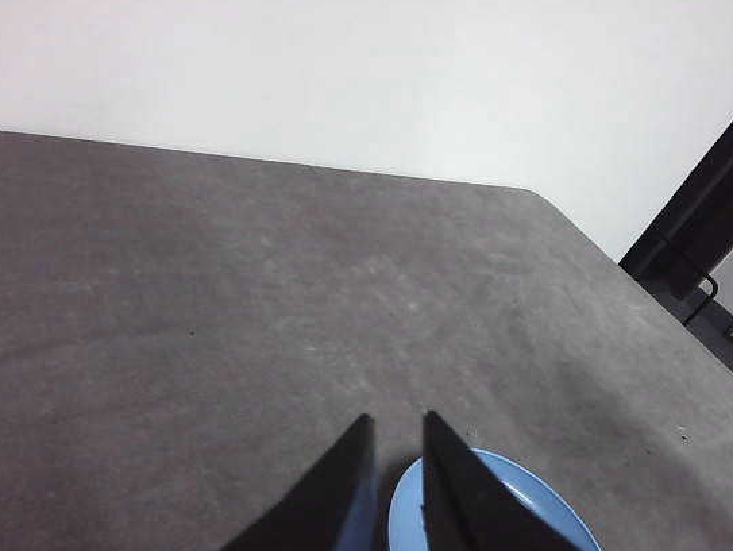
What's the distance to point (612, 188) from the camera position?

1.291 metres

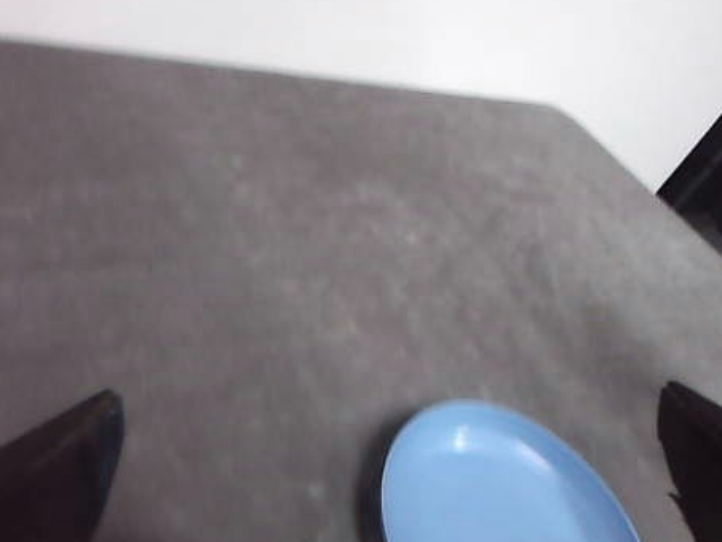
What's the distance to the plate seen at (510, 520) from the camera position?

0.493 metres

